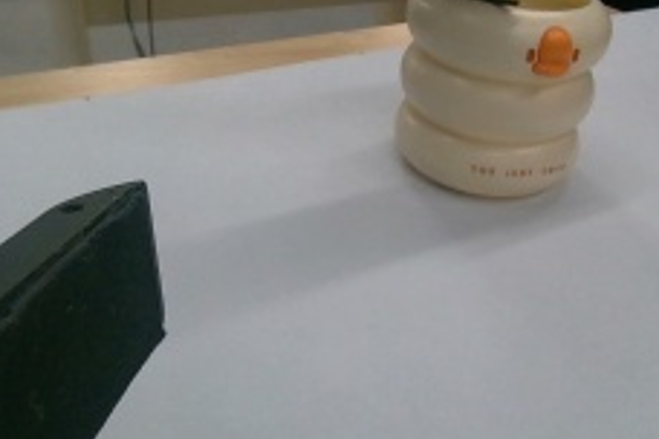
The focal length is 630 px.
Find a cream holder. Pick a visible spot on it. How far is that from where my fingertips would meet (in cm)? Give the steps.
Where the fingertips would meet: at (454, 235), depth ≈ 11.4 cm
Cream holder: at (501, 79), depth ≈ 29.2 cm
Ahead = object depth - fingertip depth = 29.2 - 11.4 = 17.8 cm
Right of the fingertips ≈ 3.7 cm
Down from the fingertips ≈ -6.1 cm
Straight-line distance = √(ahead² + right² + down²) = √(17.8² + 3.7² + (-6.1)²) = 19.2 cm
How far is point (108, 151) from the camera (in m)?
0.340
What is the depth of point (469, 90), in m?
0.302
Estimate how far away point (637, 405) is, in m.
0.231
